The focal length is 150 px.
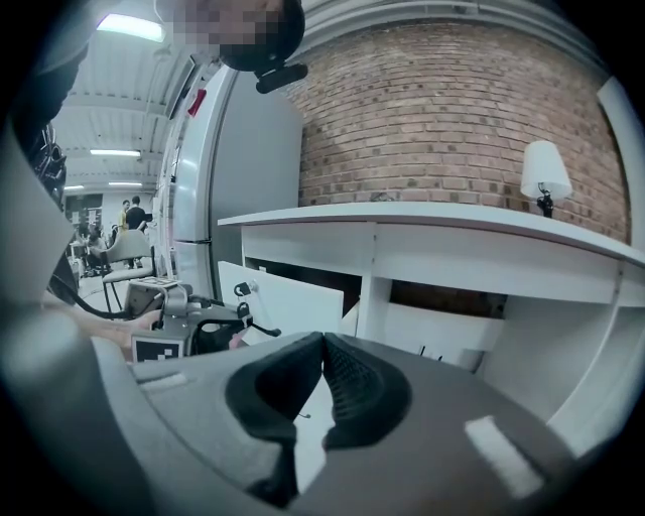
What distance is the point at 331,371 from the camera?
0.094 meters

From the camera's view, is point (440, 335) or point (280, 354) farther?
point (440, 335)

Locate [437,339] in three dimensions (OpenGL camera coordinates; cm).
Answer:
(49.2, -35.6, -51.8)

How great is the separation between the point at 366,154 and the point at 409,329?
0.860 meters

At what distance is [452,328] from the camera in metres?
0.480

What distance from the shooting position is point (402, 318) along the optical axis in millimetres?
588

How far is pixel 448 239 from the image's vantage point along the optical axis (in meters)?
0.159

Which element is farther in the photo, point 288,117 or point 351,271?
point 288,117

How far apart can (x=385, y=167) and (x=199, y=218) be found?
80.5 cm

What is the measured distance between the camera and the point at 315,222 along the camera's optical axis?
24.1 centimetres

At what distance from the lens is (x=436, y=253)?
16.9cm

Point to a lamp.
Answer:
(544, 170)

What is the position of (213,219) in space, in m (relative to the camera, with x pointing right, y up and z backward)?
(-0.382, 0.128, -0.459)

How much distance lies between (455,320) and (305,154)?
117.7 centimetres

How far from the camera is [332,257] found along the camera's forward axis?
235 mm

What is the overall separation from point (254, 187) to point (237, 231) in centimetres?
20.2

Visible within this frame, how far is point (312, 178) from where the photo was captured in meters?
0.864

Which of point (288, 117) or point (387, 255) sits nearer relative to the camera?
point (387, 255)
